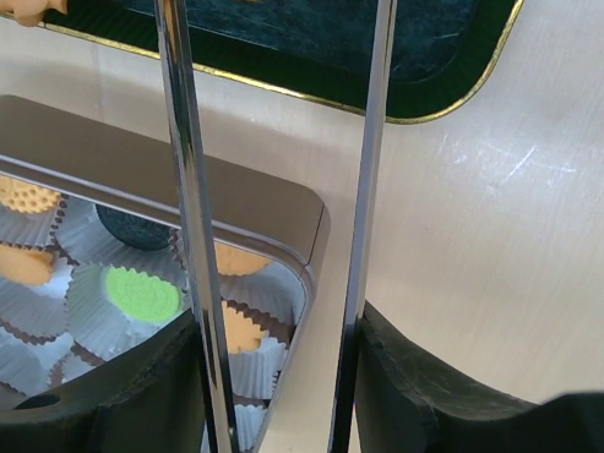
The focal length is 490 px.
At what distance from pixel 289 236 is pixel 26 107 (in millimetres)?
140

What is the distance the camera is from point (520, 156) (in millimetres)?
207

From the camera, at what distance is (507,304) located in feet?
0.803

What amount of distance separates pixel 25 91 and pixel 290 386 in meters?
0.219

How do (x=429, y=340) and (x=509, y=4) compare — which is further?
(x=429, y=340)

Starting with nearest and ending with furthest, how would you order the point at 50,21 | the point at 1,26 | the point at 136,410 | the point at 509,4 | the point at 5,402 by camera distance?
the point at 136,410 < the point at 509,4 < the point at 50,21 < the point at 1,26 < the point at 5,402

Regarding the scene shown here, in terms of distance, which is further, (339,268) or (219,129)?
(339,268)

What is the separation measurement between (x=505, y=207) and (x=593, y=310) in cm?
7.6

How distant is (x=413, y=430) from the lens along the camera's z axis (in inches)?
2.57

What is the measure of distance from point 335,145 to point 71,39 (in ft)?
0.409

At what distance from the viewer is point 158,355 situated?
97mm

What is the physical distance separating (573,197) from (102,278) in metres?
0.239

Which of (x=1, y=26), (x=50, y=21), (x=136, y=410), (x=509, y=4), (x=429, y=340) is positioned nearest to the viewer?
(x=136, y=410)

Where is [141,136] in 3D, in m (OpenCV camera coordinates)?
(-0.076, -0.043, 0.230)

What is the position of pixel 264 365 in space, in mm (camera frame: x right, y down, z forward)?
(-22, 80, 274)

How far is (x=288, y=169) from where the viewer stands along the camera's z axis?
0.228 metres

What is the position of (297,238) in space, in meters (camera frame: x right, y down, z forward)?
(-0.002, 0.005, 0.196)

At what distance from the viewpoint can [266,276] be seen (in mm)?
245

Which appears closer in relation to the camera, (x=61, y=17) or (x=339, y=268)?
(x=61, y=17)

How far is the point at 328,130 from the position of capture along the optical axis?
0.215 m

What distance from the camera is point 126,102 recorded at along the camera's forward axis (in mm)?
224

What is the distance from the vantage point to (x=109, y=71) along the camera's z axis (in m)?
0.218

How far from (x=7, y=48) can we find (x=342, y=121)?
0.155 metres
